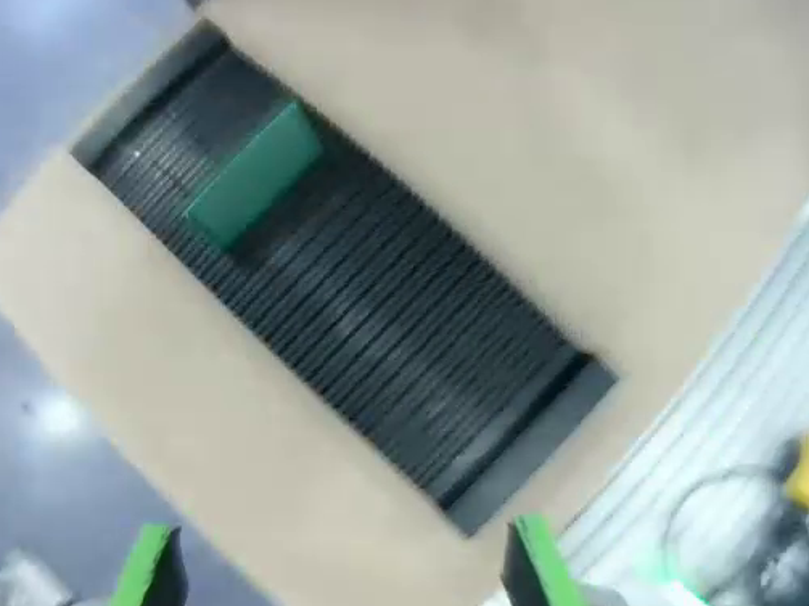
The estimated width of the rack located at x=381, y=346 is 17.2 cm.
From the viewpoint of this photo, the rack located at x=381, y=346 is 46.3 cm away.
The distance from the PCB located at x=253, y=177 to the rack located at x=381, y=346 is 16.7 cm.
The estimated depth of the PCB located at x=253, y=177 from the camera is 43.1 cm.
